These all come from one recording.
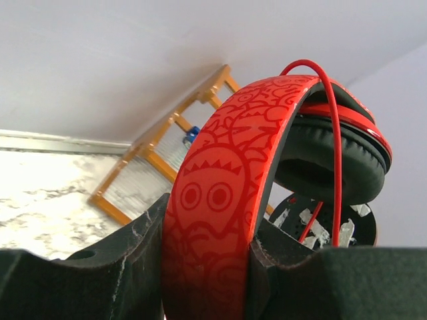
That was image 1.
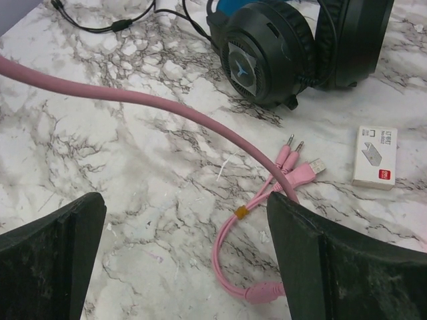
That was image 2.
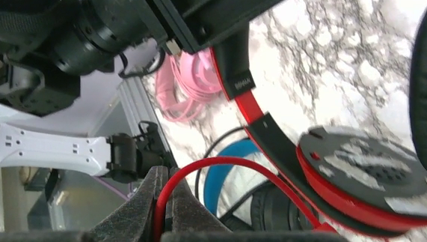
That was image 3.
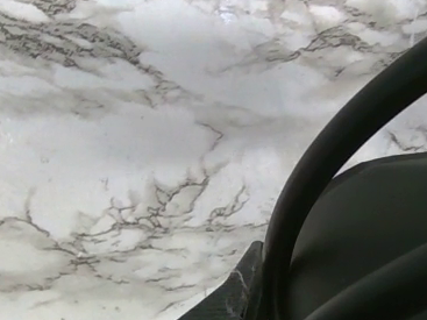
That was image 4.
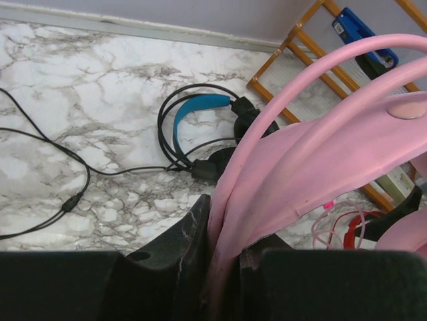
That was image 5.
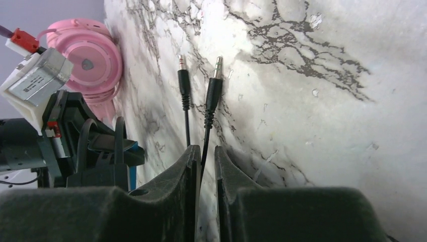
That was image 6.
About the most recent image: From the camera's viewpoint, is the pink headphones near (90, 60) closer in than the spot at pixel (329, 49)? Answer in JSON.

{"answer": false}

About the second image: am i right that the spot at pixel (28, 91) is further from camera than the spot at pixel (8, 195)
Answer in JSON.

{"answer": true}

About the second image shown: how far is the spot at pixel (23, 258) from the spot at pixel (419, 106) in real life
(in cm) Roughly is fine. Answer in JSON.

{"answer_cm": 33}

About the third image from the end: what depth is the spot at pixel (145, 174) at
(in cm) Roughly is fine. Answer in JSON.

{"answer_cm": 29}

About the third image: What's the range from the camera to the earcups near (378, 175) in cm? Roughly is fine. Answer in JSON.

{"answer_cm": 18}

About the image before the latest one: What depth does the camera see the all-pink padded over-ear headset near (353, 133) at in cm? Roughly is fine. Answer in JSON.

{"answer_cm": 9}

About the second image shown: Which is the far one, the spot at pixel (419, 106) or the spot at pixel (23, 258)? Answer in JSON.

{"answer": "spot at pixel (419, 106)"}

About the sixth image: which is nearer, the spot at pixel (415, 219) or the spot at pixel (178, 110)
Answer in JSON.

{"answer": "spot at pixel (415, 219)"}

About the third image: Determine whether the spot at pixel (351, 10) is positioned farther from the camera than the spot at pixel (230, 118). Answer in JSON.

{"answer": false}

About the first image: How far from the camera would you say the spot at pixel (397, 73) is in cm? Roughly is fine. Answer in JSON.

{"answer_cm": 70}

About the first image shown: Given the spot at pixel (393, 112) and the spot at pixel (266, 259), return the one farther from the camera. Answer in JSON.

{"answer": "spot at pixel (393, 112)"}

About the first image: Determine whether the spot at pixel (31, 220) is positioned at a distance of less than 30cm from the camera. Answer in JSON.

{"answer": false}

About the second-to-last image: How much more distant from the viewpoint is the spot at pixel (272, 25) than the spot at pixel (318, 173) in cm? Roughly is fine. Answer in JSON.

{"answer_cm": 57}

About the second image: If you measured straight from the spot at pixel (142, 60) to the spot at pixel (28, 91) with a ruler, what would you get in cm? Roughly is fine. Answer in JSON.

{"answer_cm": 20}

